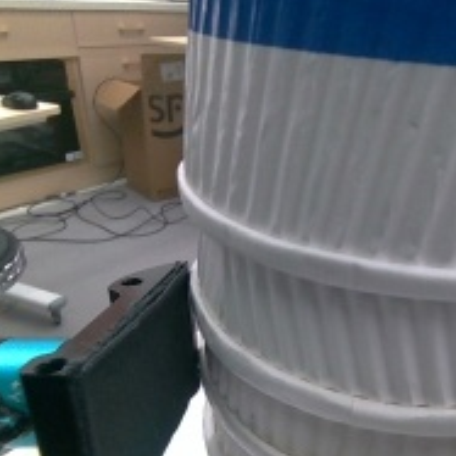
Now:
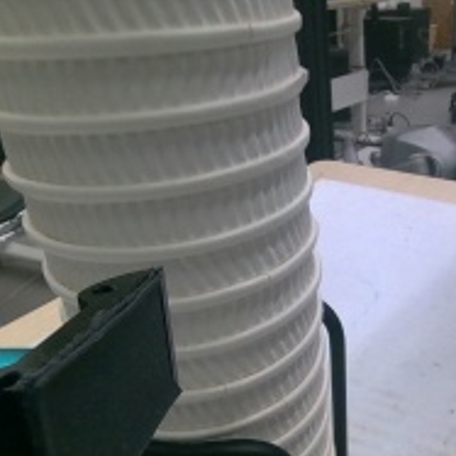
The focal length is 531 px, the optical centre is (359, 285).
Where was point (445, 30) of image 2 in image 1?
hidden
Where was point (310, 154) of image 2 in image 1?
hidden
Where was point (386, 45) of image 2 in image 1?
hidden
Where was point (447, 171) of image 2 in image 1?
hidden
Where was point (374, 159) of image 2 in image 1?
hidden
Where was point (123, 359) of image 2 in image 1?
on the gripper
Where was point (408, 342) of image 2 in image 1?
out of view
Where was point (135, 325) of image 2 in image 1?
on the gripper
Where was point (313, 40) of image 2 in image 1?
hidden
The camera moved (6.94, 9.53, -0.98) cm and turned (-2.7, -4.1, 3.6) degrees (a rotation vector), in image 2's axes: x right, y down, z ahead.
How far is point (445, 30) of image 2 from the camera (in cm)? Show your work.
Match in image 1: hidden, so can't triangulate
Estimated depth ≈ 364.8 cm
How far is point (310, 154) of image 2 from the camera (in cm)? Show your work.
Match in image 1: hidden, so can't triangulate
Estimated depth ≈ 148.4 cm
